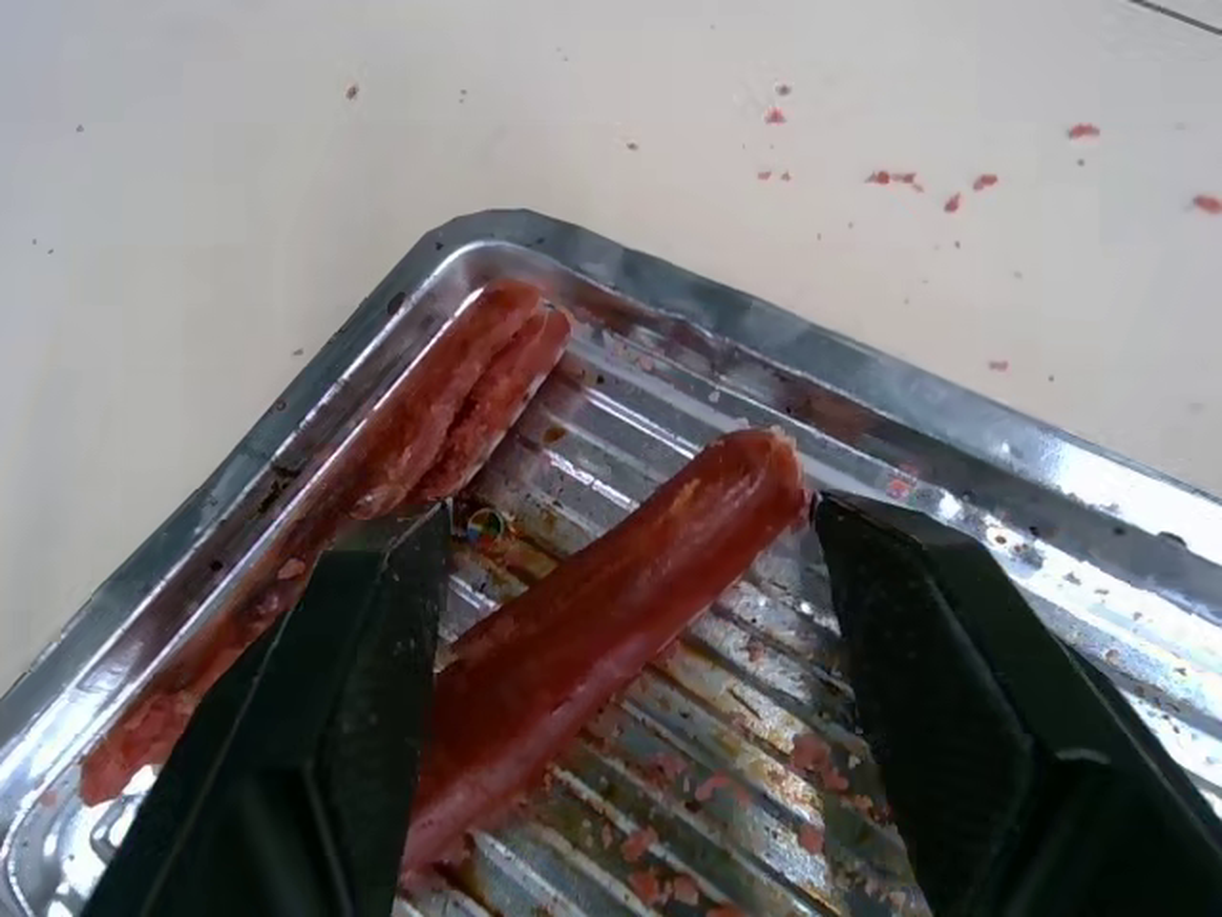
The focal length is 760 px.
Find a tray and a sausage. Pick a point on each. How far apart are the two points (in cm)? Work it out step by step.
Tray: pixel (676, 358), depth: about 13.1 cm
Sausage: pixel (531, 673), depth: about 9.7 cm
Gap across the image: about 5.0 cm
Depth gap = 13.1 - 9.7 = 3.4 cm
Straight-line distance = sqrt(gap across the image^2 + depth gap^2) = sqrt(5.0^2 + 3.4^2) = 6.0 cm
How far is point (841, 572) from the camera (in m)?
0.10
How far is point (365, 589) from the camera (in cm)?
7.2
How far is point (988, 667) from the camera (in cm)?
6.2
